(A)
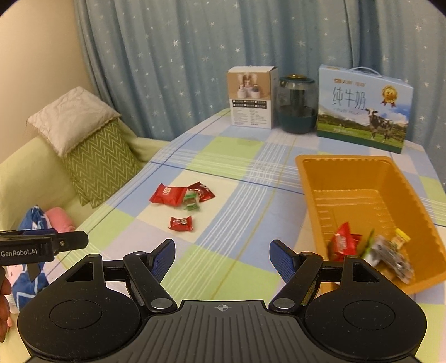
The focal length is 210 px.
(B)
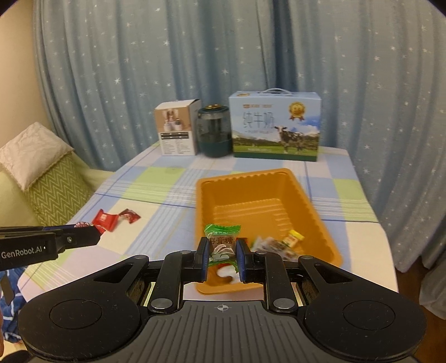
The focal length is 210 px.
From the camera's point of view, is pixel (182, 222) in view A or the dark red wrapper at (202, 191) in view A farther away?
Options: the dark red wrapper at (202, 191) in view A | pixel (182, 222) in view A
the dark red wrapper at (202, 191) in view A
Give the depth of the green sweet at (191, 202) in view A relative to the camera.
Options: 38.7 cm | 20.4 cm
38.7 cm
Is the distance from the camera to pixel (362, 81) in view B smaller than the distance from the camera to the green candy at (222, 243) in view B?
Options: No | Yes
No
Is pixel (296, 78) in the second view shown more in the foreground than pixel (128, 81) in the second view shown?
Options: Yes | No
Yes
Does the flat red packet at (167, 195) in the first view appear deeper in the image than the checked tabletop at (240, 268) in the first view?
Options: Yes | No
Yes
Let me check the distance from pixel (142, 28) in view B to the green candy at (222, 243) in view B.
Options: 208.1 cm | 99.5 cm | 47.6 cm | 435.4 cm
99.5 cm
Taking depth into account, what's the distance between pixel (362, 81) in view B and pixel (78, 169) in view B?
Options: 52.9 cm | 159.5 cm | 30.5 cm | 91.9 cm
159.5 cm
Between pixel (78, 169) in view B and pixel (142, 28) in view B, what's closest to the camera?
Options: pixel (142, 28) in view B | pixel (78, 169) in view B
pixel (142, 28) in view B
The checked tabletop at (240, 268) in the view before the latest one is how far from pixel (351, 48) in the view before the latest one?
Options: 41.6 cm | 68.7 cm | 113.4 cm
68.7 cm
